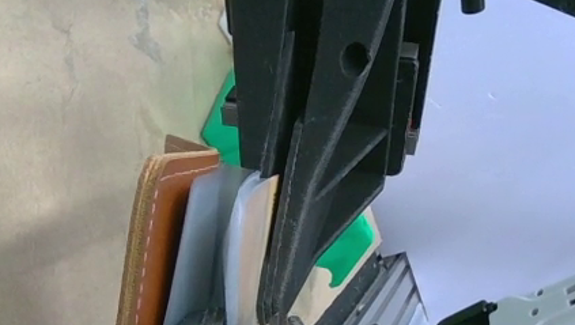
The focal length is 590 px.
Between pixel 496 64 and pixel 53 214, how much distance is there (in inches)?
22.32

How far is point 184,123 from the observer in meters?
0.416

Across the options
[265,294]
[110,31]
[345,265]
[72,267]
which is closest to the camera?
[265,294]

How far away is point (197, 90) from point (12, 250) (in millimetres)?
218

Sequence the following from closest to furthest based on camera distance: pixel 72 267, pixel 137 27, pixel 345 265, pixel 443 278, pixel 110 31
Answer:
pixel 72 267 < pixel 110 31 < pixel 137 27 < pixel 345 265 < pixel 443 278

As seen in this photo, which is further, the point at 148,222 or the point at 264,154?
the point at 264,154

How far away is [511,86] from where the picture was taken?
699 millimetres

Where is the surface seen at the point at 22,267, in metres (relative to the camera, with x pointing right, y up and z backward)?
(-0.119, -0.047, -0.257)

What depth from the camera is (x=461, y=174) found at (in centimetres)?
73.7

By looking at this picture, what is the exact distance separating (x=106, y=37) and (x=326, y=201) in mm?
226

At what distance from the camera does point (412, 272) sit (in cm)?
78.4

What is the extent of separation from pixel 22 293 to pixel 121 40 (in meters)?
0.188

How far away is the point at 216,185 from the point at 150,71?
0.887 feet

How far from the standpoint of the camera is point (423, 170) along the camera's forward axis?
753 mm

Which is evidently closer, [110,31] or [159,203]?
[159,203]

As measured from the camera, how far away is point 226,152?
0.427 m

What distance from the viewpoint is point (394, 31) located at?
7.64 inches

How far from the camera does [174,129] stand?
1.318 ft

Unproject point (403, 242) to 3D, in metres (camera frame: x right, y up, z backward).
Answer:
(0.154, -0.108, -0.779)

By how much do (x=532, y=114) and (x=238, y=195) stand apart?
2.037ft

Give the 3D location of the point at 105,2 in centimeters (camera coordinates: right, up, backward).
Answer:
(-11.5, 10.0, -37.9)

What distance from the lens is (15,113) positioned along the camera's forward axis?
0.284 m
